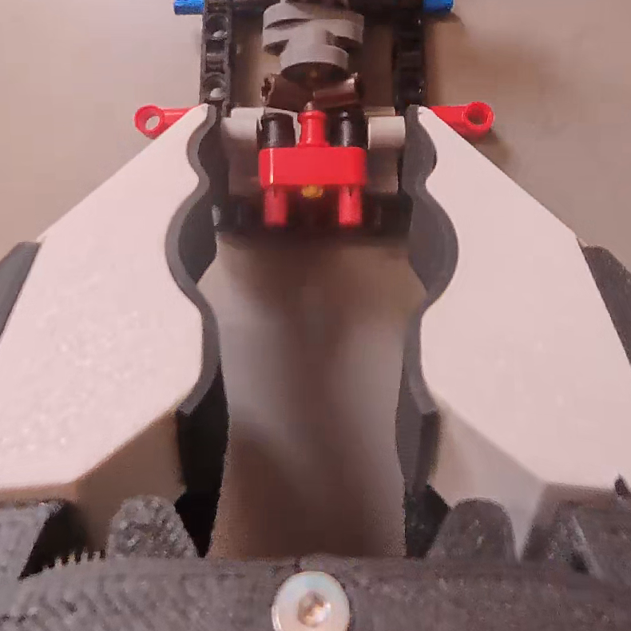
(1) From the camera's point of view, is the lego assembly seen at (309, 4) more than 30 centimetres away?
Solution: no
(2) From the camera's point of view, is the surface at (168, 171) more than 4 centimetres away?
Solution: yes
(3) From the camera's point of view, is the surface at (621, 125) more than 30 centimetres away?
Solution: no
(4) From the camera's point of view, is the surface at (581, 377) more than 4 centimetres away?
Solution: yes
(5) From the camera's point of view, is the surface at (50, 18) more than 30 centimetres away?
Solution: no
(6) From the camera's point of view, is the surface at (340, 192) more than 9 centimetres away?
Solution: yes
